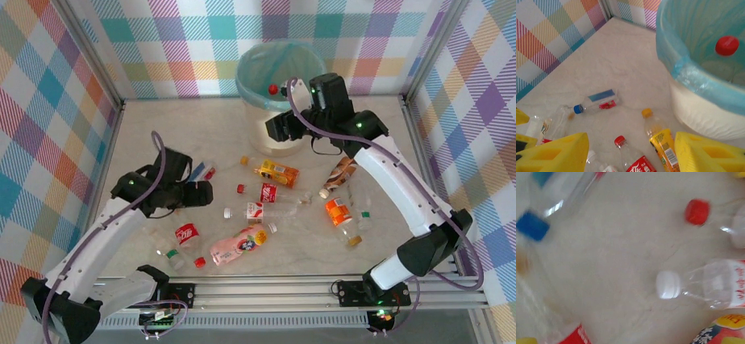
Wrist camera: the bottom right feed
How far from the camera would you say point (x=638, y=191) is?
0.283m
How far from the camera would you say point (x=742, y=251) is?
0.309m
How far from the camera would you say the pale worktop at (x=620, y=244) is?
0.276m
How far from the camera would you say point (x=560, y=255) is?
0.261m
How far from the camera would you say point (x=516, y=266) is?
0.249m
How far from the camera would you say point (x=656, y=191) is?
0.288m
